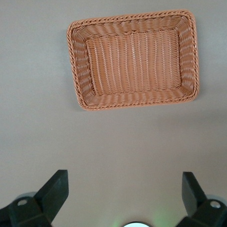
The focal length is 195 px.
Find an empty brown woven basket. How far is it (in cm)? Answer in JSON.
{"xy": [133, 102], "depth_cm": 56.1}
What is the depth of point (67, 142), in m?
0.642
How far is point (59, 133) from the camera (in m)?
0.636
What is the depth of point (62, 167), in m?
0.659
